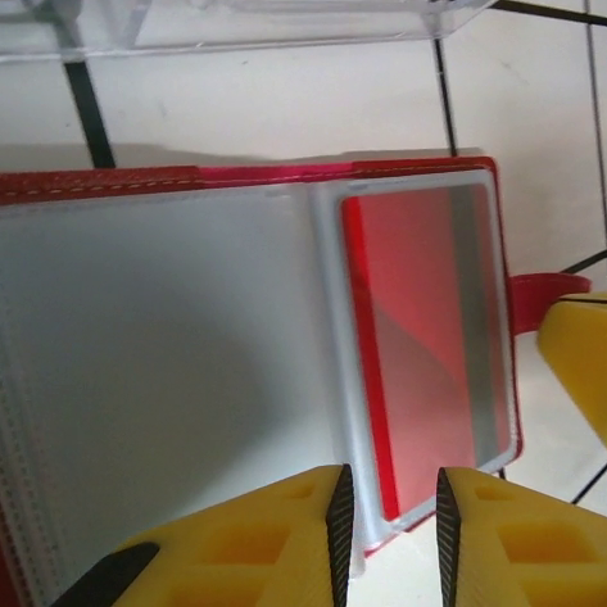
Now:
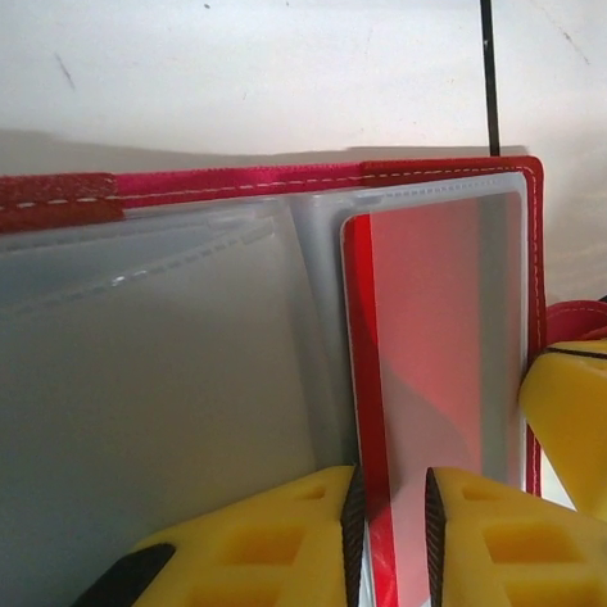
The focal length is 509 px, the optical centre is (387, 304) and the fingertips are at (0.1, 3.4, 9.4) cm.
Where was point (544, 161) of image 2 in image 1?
[496, 160]
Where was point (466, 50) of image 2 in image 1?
[425, 80]
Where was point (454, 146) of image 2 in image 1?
[423, 149]
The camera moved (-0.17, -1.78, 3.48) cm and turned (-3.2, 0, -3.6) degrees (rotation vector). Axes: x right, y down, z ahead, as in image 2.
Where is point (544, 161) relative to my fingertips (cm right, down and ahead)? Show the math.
Same point in image 1: (496, 160)
Lens distortion: small
Without the rotation = (496, 160) rotated by (3.2, 0, 3.6) degrees = (508, 136)
Parallax in x = 508 - 544 = -36 px
Pixels from centre = 508 - 387 = 121 px
Depth = (focal length * move right - pixels from centre * move ahead) / parallax = (509 * (-0.17) - 121 * 3.48) / (-36) = (-86.53 - 421.08) / (-36) = -507.61 / (-36) = 14.1 cm
Right of the camera = (x - centre x) * depth / focal length = (544 - 387) * 14.1 / 509 = 4.3 cm
Down from the camera = (y - centre y) * depth / focal length = (161 - 304) * 14.1 / 509 = -4.0 cm
From the fingertips = (right, down, depth) - fingertips = (4.3, -4.0, 14.1) - (0.1, 3.4, 9.4) = (4.2, -7.4, 4.7) cm
If I closed now, would that point be between the fingertips? no
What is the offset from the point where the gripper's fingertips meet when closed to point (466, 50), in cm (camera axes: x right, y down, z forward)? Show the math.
Same point in image 1: (425, 80)
Lens distortion: small
Without the rotation = (425, 80) rotated by (3.2, 0, 3.6) degrees = (441, 48)
Parallax in x = 441 - 466 = -25 px
Pixels from centre = 441 - 387 = 54 px
Depth = (focal length * move right - pixels from centre * move ahead) / parallax = (509 * (-0.17) - 54 * 3.48) / (-25) = (-86.53 - 187.92) / (-25) = -274.45 / (-25) = 11.0 cm
Right of the camera = (x - centre x) * depth / focal length = (466 - 387) * 11.0 / 509 = 1.7 cm
Down from the camera = (y - centre y) * depth / focal length = (50 - 304) * 11.0 / 509 = -5.5 cm
From the fingertips = (right, down, depth) - fingertips = (1.7, -5.5, 11.0) - (0.1, 3.4, 9.4) = (1.6, -8.9, 1.6) cm
If I closed now, would that point be between the fingertips? no
